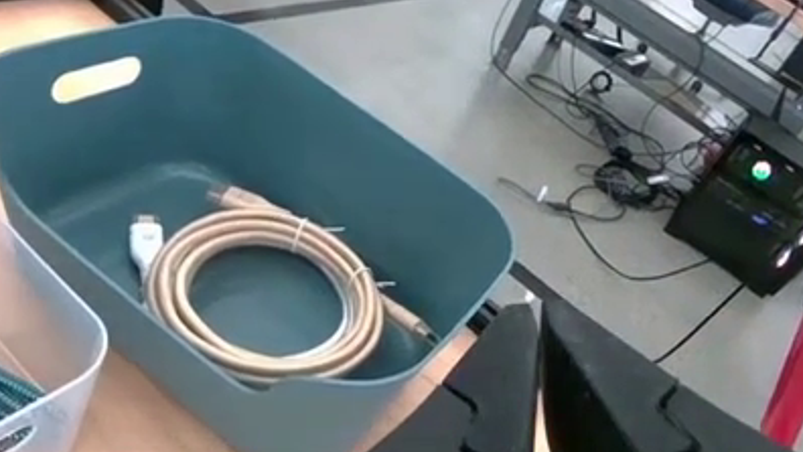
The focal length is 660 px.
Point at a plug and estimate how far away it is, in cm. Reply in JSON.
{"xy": [147, 230], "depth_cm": 42.3}
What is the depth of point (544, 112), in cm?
279.9
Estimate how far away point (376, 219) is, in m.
0.461
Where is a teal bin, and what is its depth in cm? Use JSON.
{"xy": [222, 118], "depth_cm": 47.6}
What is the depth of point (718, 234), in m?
2.436
